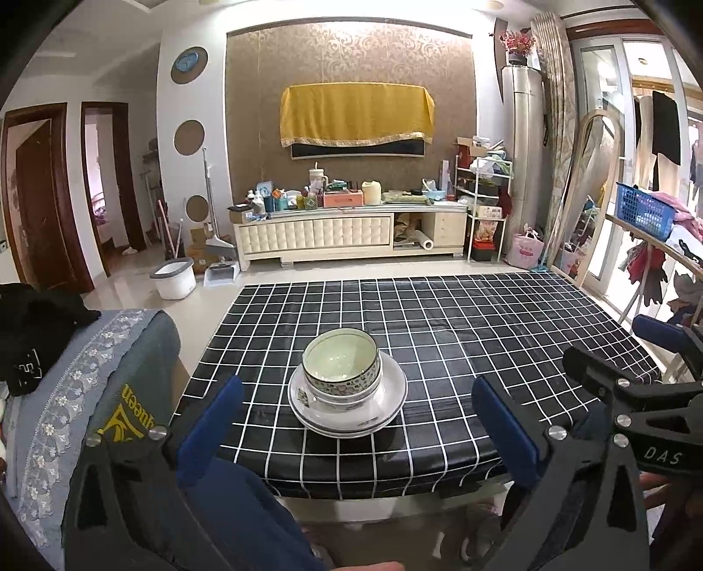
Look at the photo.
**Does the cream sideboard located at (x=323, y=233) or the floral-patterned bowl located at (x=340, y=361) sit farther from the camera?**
cream sideboard

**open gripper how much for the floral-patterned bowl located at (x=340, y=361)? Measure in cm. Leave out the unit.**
9.9

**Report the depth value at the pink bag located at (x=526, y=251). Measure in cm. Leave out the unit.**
176.8

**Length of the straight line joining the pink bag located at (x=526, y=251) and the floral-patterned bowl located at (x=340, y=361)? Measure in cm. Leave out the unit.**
198.8

